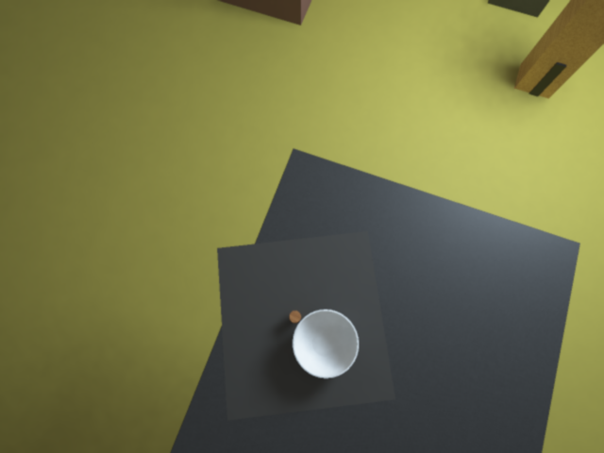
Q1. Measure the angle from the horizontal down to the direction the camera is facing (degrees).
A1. approx. 74°

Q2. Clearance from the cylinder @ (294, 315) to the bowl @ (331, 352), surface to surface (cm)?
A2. approx. 1.0 centimeters

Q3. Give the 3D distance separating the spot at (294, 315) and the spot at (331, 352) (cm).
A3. approx. 13.8 centimeters

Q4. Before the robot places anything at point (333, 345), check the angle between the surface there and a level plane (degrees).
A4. approx. 2°

